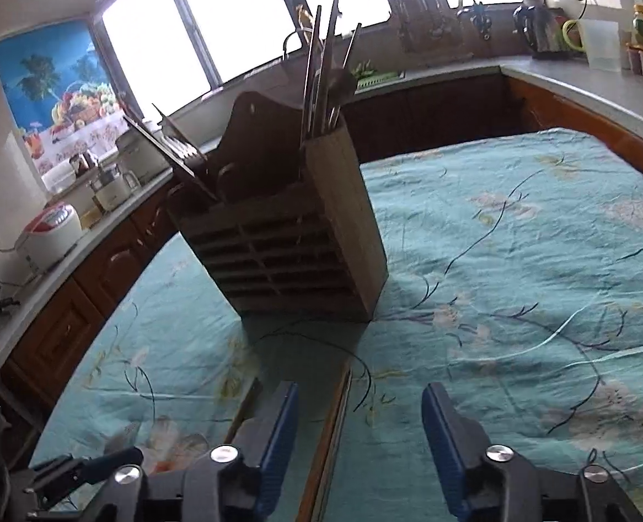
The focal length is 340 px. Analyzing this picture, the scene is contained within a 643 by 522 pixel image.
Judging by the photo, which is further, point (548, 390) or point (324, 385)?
point (324, 385)

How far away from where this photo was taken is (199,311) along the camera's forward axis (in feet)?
1.114

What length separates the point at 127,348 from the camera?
0.345 m

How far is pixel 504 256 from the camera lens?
23.0 centimetres

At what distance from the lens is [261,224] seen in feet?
0.716

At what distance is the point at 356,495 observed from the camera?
0.136 metres

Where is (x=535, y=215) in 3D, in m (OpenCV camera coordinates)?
(0.186, -0.046, 0.254)

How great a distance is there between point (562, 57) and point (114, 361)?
140.6 cm

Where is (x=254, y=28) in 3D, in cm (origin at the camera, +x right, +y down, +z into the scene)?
(-38.6, -124.1, 146.8)

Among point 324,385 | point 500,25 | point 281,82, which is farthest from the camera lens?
point 281,82

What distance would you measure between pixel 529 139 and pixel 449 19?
1.081 meters

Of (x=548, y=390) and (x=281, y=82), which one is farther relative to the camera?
(x=281, y=82)

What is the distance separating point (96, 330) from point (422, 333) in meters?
1.064

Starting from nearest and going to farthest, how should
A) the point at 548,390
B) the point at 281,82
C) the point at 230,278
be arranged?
the point at 548,390 < the point at 230,278 < the point at 281,82

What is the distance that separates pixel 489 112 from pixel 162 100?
71.21 inches

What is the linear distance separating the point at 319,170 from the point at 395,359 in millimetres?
121

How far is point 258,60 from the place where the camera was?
1572mm

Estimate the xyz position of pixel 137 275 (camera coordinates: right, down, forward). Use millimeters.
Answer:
(-672, 34, 1103)

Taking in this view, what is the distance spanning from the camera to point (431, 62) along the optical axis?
3.891 feet

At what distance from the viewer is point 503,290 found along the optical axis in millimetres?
204

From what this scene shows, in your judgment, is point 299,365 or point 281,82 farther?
point 281,82

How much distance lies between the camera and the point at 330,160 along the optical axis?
19.7cm

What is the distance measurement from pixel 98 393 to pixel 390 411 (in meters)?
0.321
